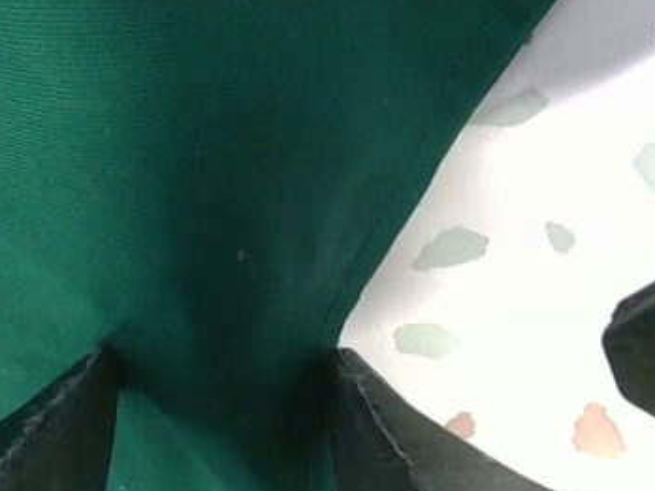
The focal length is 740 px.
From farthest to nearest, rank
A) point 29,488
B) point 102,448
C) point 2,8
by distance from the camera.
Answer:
point 102,448 > point 2,8 > point 29,488

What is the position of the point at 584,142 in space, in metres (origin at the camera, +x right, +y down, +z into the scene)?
(0.051, -0.021, 0.150)

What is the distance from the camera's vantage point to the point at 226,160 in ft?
0.41

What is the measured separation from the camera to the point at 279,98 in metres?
0.12

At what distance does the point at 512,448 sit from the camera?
0.20 meters

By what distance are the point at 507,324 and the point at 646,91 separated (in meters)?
0.06

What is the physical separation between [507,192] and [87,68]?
8.9cm

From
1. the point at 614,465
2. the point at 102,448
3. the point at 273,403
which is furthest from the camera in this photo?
the point at 614,465

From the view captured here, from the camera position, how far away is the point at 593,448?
196mm

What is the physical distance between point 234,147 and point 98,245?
3.1cm

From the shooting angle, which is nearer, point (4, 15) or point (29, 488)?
point (29, 488)

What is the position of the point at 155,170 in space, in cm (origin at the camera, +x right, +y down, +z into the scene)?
(-2.9, -1.3, 12.2)

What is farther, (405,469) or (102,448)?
(102,448)

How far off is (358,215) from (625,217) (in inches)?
2.22

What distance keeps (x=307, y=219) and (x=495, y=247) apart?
49mm

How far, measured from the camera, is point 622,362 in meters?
0.09

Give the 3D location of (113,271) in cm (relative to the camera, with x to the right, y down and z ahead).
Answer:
(-3.9, 0.5, 13.2)

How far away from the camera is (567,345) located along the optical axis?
17.8cm

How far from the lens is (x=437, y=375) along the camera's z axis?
7.39 inches

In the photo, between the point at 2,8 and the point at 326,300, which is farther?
the point at 326,300

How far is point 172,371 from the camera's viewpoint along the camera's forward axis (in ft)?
0.47

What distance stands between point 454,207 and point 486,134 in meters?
0.02

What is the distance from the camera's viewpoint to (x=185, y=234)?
12.9 centimetres
